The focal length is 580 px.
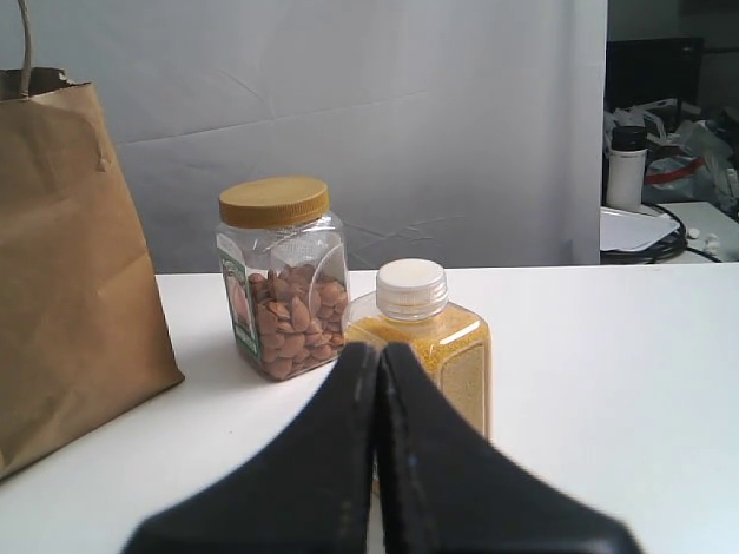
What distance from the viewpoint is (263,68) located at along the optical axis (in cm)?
88.2

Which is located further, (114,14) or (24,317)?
(114,14)

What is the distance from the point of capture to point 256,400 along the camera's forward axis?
1.633 feet

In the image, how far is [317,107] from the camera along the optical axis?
0.90 m

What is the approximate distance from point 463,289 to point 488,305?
5.0 cm

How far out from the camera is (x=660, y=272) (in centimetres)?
67.6

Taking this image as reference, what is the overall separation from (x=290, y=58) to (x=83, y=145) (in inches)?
21.55

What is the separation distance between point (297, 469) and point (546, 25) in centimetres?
92.0

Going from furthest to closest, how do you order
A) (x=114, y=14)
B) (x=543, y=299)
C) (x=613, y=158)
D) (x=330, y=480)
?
(x=613, y=158) → (x=114, y=14) → (x=543, y=299) → (x=330, y=480)

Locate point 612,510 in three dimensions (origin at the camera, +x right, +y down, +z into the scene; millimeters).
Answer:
(151, 145, 371)

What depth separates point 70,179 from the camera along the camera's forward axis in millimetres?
390

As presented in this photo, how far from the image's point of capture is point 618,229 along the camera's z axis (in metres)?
1.28

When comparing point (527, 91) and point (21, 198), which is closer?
point (21, 198)

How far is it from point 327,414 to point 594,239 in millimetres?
961

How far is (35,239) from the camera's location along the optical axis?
15.18 inches

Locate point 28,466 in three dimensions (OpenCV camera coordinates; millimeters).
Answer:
(-253, 140, 441)

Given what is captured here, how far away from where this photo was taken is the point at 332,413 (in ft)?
0.29

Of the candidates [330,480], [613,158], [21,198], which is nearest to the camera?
[330,480]

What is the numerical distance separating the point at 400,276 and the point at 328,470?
0.25 m

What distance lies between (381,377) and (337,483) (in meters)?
0.04

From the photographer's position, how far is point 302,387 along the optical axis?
51.0 centimetres

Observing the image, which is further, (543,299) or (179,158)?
(179,158)

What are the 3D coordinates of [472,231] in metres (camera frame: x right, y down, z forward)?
(0.173, -0.077, 0.975)
